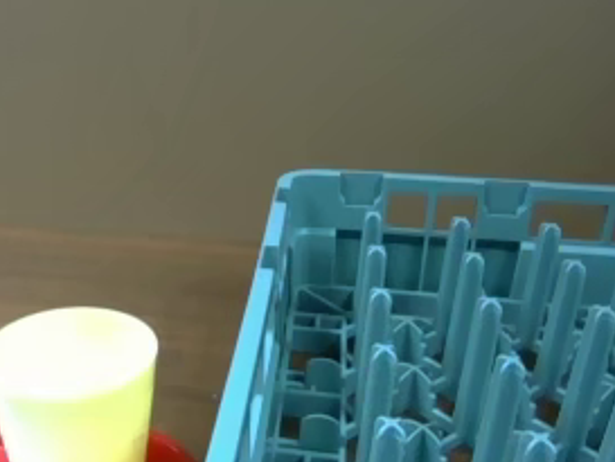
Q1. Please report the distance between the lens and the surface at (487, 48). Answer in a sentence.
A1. The surface at (487, 48) sits 56.6 centimetres from the camera.

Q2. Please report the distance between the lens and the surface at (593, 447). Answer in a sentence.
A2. The surface at (593, 447) sits 40.3 centimetres from the camera.

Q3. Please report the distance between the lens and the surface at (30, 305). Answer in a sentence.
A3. The surface at (30, 305) sits 51.8 centimetres from the camera.

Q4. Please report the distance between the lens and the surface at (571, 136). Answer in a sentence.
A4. The surface at (571, 136) sits 58.8 centimetres from the camera.

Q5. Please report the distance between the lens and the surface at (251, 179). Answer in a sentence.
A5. The surface at (251, 179) sits 61.3 centimetres from the camera.

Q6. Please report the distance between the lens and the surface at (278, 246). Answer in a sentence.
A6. The surface at (278, 246) sits 39.3 centimetres from the camera.

